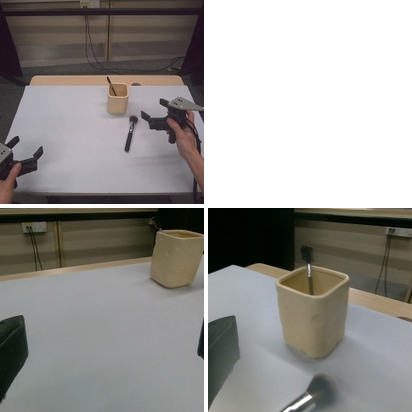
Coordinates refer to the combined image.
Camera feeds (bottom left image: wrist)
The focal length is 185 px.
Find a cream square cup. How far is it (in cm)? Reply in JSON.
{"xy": [177, 258], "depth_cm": 36.6}
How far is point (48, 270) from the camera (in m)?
0.546
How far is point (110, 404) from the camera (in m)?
0.188
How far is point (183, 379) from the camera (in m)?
0.213
